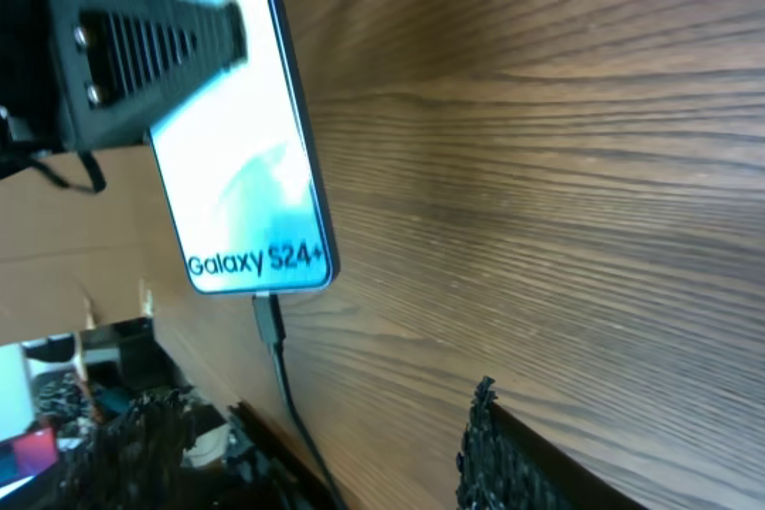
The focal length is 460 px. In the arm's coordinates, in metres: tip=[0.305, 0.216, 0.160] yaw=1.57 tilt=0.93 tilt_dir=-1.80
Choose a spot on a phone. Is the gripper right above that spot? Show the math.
Phone: at (233, 142)
Spot straight below the gripper: (647, 275)
Offset right in the image ≈ -0.092 m
Offset up in the image ≈ 0.055 m
Image right, in the arm's axes = (cos(yaw), sin(yaw)) = (cos(1.57), sin(1.57)) = (0.001, 1.000)
Image up, in the arm's axes = (-sin(yaw), cos(yaw)) = (-1.000, 0.001)
Move = offset right × image right + offset up × image up = -0.092 × (0.001, 1.000) + 0.055 × (-1.000, 0.001) = (-0.055, -0.092) m
Goal = tip + move = (0.305, 0.216) + (-0.055, -0.092) = (0.250, 0.124) m
Length of the move = √((-0.055)² + (-0.092)²) = 0.107 m
Lined up (within 0.02 m)? 0.107 ≥ 0.02, so no
